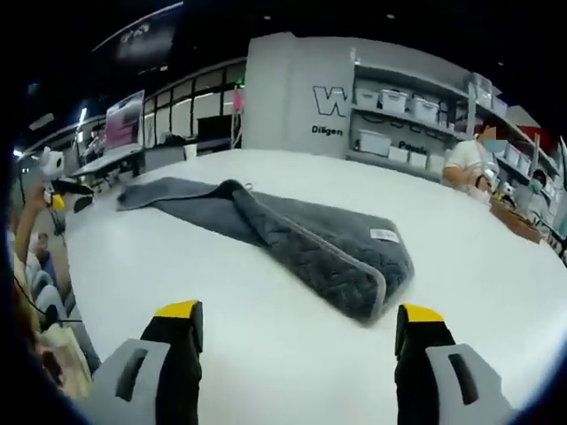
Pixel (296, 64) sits 2.07 m from the camera.
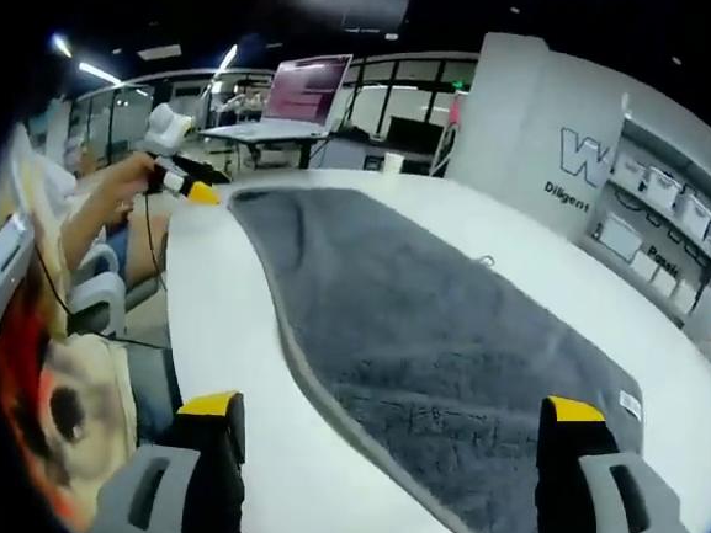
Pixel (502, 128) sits 2.15 m from the camera.
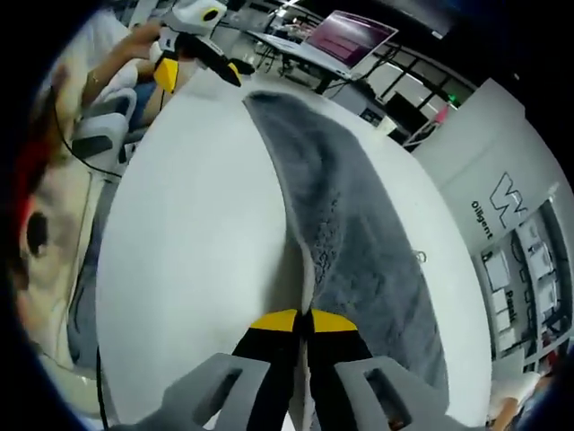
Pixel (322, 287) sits 0.17 m from the camera.
